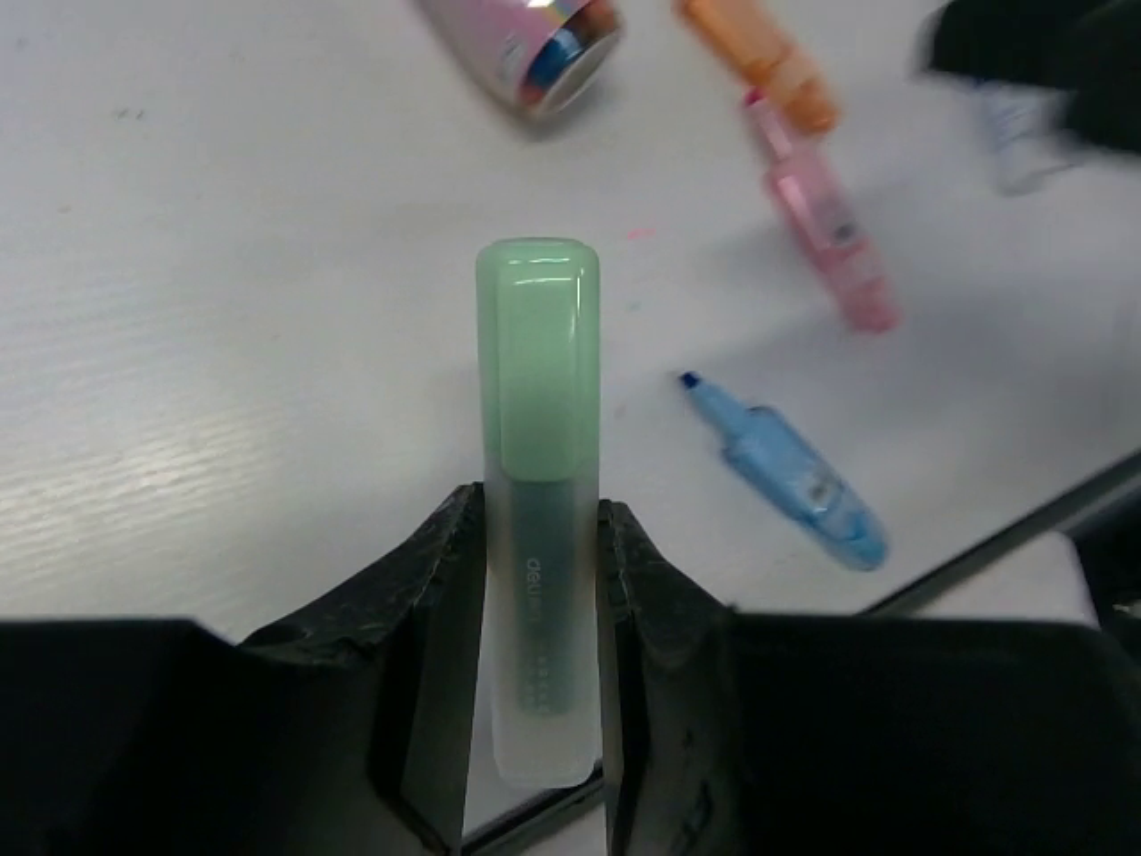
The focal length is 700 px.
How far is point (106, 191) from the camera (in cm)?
19.7
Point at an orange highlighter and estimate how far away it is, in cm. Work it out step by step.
Position in the image: (742, 31)
Opposite edges: (740, 77), (786, 34)
Size in pixels = √((786 − 740)² + (77 − 34)²) = 63 px
Real size ≈ 2.5 cm
Depth = focal length × real size ÷ size in pixels = 700 × 2.5 ÷ 63 = 27.8 cm
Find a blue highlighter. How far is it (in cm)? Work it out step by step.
Position in the image: (771, 455)
Opposite edges: (759, 491), (806, 445)
Size in pixels = √((806 − 759)² + (491 − 445)²) = 66 px
Real size ≈ 2.6 cm
Depth = focal length × real size ÷ size in pixels = 700 × 2.6 ÷ 66 = 27.6 cm
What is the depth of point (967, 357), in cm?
32.8
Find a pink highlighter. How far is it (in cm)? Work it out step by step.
Position in the image: (806, 188)
Opposite edges: (751, 94), (886, 331)
Size in pixels = √((886 − 751)² + (331 − 94)²) = 273 px
Real size ≈ 11.4 cm
Depth = focal length × real size ÷ size in pixels = 700 × 11.4 ÷ 273 = 29.2 cm
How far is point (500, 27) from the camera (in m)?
0.214
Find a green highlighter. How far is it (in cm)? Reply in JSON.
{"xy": [537, 284], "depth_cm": 12.7}
